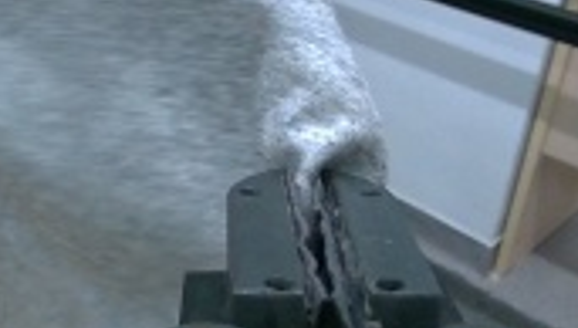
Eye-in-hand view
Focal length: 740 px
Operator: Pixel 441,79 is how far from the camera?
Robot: 1.58 meters
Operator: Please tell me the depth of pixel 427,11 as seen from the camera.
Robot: 1.54 meters
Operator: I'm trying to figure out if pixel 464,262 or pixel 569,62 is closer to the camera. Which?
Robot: Pixel 569,62
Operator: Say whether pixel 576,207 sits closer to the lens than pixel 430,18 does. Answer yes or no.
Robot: No
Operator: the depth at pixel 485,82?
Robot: 1.51 meters
